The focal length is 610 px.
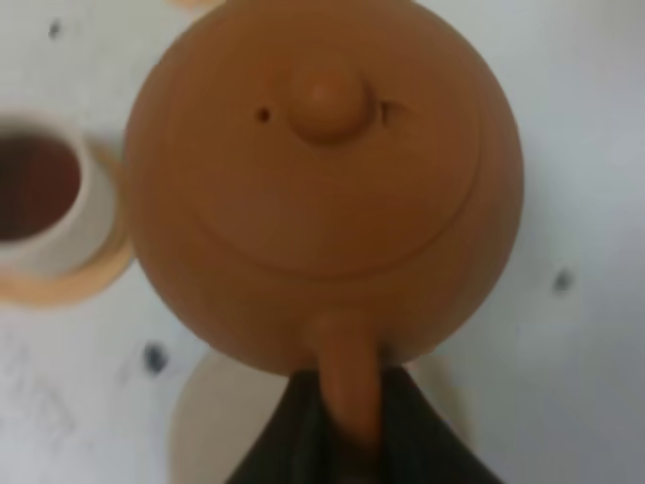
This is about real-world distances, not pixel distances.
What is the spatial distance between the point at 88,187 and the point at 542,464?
0.659 feet

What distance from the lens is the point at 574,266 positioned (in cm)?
26.4

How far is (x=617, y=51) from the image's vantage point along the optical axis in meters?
0.303

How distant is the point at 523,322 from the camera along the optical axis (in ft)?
0.833

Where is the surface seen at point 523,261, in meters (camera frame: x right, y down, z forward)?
(0.087, 0.007, 0.263)

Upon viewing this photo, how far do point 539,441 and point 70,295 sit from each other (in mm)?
191

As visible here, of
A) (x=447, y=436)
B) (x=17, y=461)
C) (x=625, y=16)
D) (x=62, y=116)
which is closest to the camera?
(x=447, y=436)

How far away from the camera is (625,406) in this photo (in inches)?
9.71

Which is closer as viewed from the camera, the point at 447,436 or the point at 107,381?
the point at 447,436

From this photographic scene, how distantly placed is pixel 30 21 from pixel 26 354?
0.148m

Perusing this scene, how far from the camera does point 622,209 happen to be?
275 millimetres

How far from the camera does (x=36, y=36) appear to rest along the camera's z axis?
0.271m

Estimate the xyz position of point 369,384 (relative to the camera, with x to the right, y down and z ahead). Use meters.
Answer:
(0.008, 0.023, 0.100)

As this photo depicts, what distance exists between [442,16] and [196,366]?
0.662ft

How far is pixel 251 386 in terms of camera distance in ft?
0.763

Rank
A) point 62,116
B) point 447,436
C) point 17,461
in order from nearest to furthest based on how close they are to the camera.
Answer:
point 447,436 < point 17,461 < point 62,116

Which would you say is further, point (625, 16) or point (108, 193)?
point (625, 16)

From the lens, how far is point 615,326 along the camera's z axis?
25.7cm

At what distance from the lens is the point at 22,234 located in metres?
0.232

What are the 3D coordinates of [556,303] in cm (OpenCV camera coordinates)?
(10.0, 2.4, 25.8)

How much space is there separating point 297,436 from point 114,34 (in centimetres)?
23.9

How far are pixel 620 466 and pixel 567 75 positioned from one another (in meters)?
0.177
